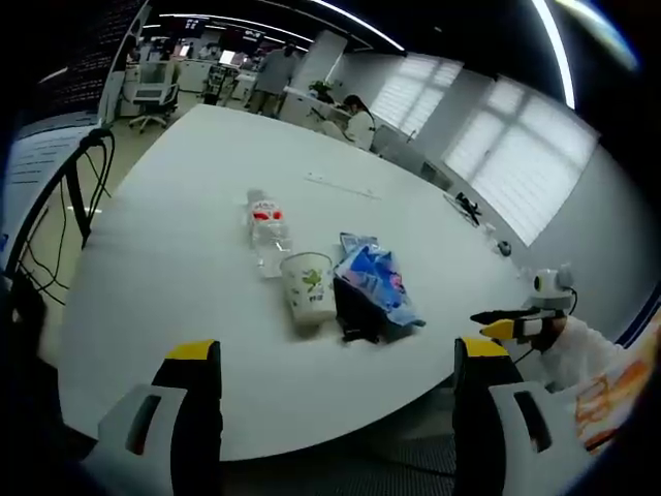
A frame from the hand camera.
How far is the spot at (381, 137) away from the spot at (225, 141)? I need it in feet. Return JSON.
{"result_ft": 7.6}
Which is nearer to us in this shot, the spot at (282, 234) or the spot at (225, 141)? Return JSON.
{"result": "spot at (282, 234)"}
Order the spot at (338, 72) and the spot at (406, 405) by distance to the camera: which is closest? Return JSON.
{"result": "spot at (406, 405)"}
